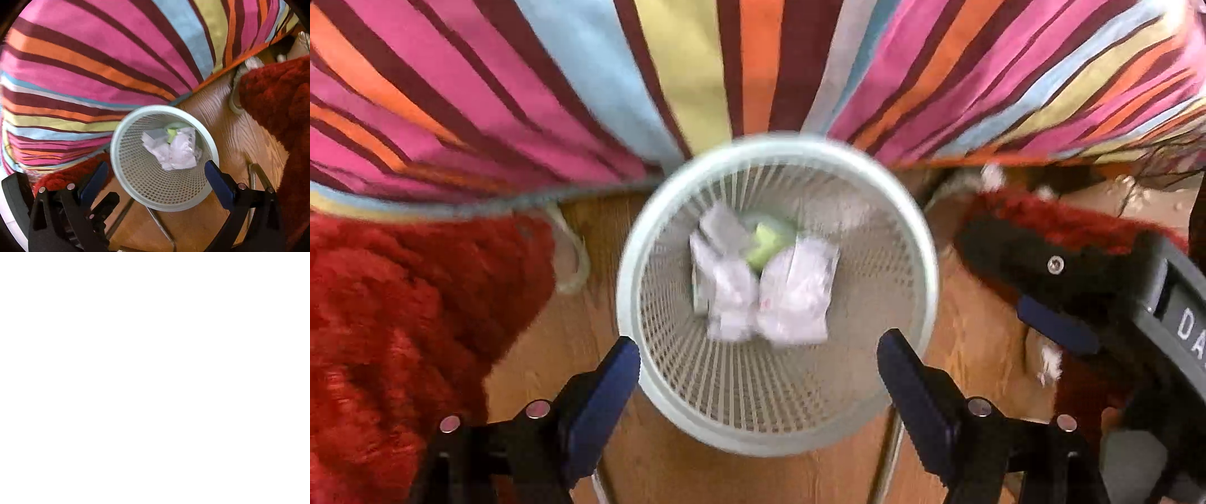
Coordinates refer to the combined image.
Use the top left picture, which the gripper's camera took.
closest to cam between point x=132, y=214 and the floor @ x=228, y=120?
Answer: the floor @ x=228, y=120
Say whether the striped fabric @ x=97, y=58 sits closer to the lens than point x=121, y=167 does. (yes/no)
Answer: yes
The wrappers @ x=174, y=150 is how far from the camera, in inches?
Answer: ~13.2 in
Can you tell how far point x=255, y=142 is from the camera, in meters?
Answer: ~0.335 m
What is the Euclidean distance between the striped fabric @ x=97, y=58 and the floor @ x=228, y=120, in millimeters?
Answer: ~424 mm
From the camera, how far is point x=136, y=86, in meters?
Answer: ~0.166 m
